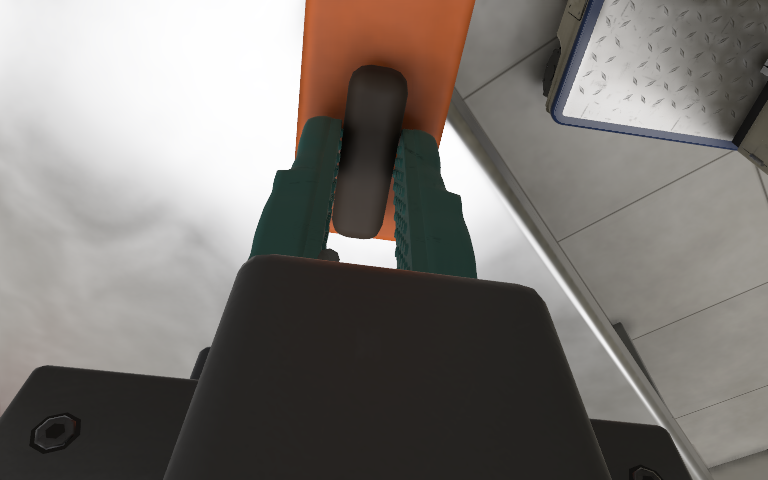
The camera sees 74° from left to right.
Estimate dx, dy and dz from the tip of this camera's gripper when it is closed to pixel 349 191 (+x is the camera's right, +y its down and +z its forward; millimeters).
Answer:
(-6, 14, 2)

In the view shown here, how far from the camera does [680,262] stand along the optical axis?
1.309 meters

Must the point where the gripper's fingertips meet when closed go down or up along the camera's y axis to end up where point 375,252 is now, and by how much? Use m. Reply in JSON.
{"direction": "down", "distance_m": 0.035}

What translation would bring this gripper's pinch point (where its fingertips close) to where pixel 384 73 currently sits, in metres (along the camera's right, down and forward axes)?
(0.005, -0.019, -0.016)

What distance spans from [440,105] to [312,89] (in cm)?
4.2

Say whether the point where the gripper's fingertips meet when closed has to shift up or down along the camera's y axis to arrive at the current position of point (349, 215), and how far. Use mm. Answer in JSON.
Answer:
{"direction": "down", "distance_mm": 22}

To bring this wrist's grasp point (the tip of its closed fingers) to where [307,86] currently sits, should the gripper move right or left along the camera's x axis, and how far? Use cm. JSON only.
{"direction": "left", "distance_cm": 2.0}

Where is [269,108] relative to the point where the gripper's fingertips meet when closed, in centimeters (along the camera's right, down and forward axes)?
(-3.5, -1.6, 1.2)

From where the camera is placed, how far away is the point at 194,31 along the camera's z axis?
16.3cm

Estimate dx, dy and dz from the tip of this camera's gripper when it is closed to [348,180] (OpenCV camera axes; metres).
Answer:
(-0.007, 0.011, 0.000)

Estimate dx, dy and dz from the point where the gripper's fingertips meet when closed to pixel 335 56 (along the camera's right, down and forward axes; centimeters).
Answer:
(-1.0, -2.7, -0.7)

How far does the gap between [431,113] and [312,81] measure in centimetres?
4.0

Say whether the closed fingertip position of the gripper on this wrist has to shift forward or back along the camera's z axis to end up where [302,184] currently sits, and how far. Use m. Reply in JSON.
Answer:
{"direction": "back", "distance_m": 0.043}

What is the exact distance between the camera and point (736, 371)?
61.36 inches

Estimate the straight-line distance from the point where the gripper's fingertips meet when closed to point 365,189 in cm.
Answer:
1.4

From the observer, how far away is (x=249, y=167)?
192 mm

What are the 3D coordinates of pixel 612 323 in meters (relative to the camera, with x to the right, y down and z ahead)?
(0.638, 0.233, 1.435)

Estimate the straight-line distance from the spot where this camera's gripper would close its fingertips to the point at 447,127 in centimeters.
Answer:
3.4

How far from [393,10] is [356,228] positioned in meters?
0.069

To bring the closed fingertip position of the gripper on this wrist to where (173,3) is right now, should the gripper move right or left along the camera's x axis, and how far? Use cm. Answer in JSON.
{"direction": "left", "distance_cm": 6.0}
